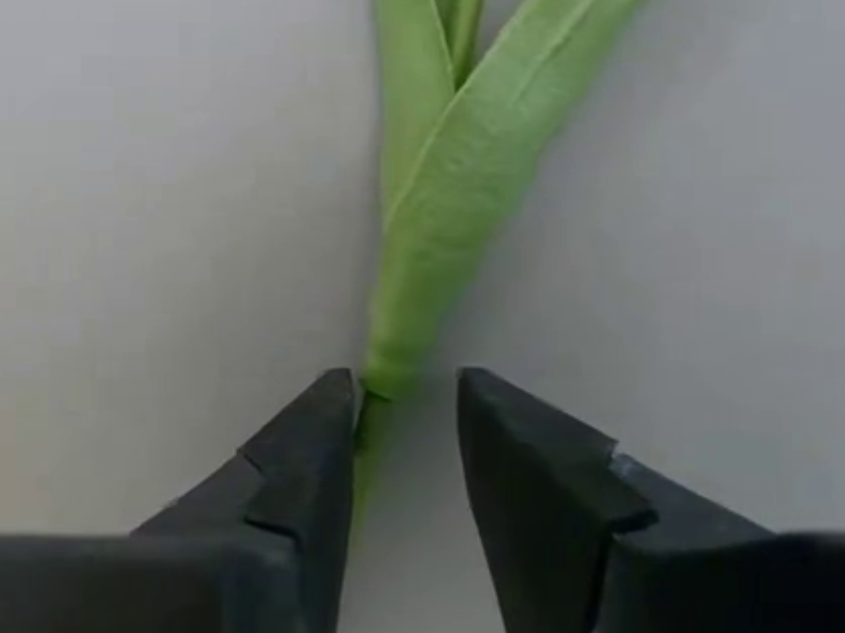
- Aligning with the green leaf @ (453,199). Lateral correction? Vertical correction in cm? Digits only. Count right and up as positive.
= (0.6, 3.5)
